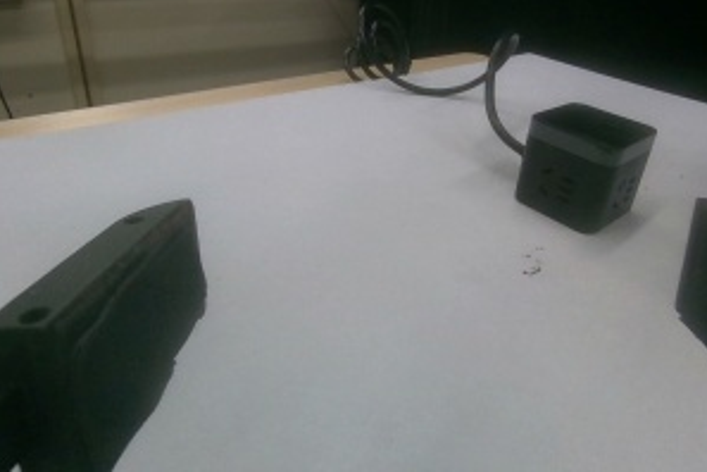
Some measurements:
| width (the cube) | 7.1 centimeters |
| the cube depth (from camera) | 29.3 centimeters |
